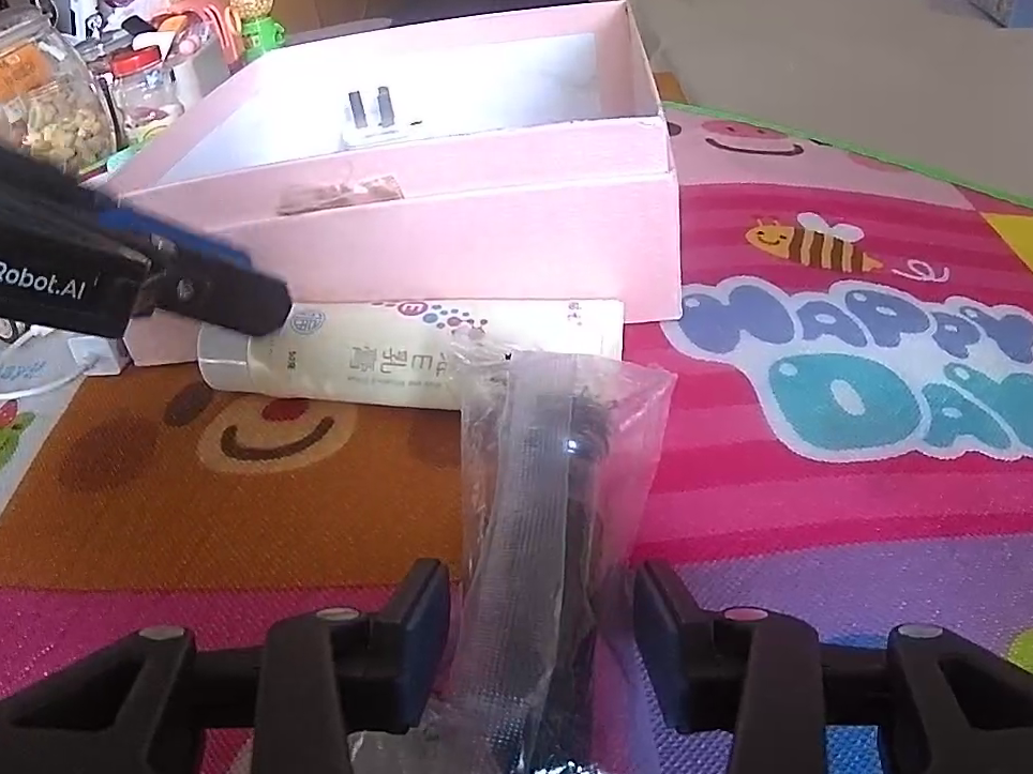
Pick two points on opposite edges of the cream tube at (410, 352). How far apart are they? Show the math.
True size ≈ 3.1 cm
Edges: (410, 304), (412, 407)
Size in pixels = √((412 − 410)² + (407 − 304)²) = 103 px
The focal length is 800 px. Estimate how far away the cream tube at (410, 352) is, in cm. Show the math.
Depth = focal length × true size ÷ size in pixels = 800 × 3.1 ÷ 103 = 24.1 cm
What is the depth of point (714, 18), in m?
0.973
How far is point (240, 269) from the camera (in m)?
0.201
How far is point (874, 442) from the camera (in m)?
0.204
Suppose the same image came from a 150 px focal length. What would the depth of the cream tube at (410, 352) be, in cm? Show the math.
Depth = focal length × true size ÷ size in pixels = 150 × 3.1 ÷ 103 = 4.5 cm
